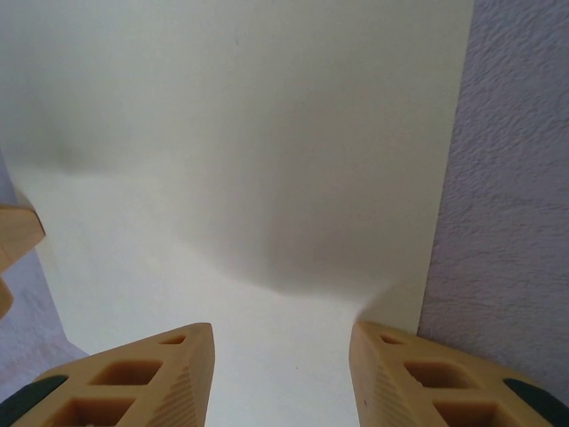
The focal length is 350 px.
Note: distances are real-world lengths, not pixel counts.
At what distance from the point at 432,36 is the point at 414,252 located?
0.041 meters

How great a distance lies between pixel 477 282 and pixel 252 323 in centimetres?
6.9

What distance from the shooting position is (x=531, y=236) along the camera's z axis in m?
0.062

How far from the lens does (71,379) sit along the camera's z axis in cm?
6.3

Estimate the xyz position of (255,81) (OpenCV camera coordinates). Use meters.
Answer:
(-0.006, -0.030, 0.080)

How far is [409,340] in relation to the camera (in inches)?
3.10

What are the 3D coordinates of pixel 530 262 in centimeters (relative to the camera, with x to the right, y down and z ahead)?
(4.5, 0.9, 6.3)

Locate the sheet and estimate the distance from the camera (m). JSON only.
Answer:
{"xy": [240, 152], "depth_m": 0.090}

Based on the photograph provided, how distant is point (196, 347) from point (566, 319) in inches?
2.89

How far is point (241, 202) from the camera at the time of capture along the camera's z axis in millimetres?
96

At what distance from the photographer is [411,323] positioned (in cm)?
8.1

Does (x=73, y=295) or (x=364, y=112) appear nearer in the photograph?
(x=364, y=112)

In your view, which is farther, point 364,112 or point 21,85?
point 21,85

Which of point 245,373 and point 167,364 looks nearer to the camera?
point 167,364

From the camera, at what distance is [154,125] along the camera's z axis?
0.104 metres

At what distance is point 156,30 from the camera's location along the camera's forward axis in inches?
3.55

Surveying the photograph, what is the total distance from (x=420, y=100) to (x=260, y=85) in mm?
35

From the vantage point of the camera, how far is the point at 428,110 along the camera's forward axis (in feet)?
0.208
